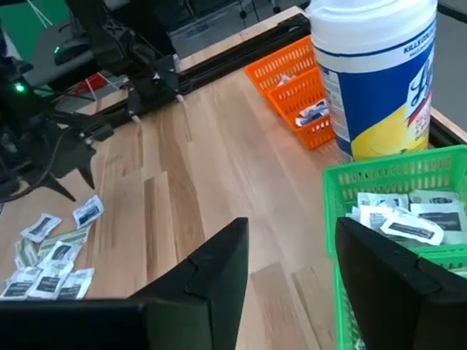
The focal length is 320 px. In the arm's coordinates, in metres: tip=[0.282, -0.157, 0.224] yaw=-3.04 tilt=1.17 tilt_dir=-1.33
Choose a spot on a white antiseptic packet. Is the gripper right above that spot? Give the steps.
White antiseptic packet: pixel (404, 225)
Where the gripper would land: below the image
Error right in the image ≈ 0.066 m
Error up in the image ≈ 0.113 m
Image right, in the arm's axes = (cos(yaw), sin(yaw)) = (cos(-3.04), sin(-3.04)) = (-0.995, -0.101)
Image up, in the arm's axes = (-sin(yaw), cos(yaw)) = (0.101, -0.995)
Move = error right · image right + error up · image up = 0.066 · (-0.995, -0.101) + 0.113 · (0.101, -0.995) = (-0.054, -0.119) m
Goal = tip + move = (0.282, -0.157) + (-0.054, -0.119) = (0.228, -0.276) m
Length of the move = √((-0.054)² + (-0.119)²) = 0.131 m
Lined up (within 0.02 m)? 0.131 ≥ 0.02, so no
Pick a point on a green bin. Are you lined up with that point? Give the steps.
Green bin: pixel (443, 169)
Where the gripper would land: below the image
Error right in the image ≈ 0.125 m
Error up in the image ≈ 0.178 m
Image right, in the arm's axes = (cos(yaw), sin(yaw)) = (cos(-3.04), sin(-3.04)) = (-0.995, -0.101)
Image up, in the arm's axes = (-sin(yaw), cos(yaw)) = (0.101, -0.995)
Move = error right · image right + error up · image up = 0.125 · (-0.995, -0.101) + 0.178 · (0.101, -0.995) = (-0.106, -0.190) m
Goal = tip + move = (0.282, -0.157) + (-0.106, -0.190) = (0.176, -0.347) m
Length of the move = √((-0.106)² + (-0.190)²) = 0.218 m
Lined up (within 0.02 m)? 0.218 ≥ 0.02, so no
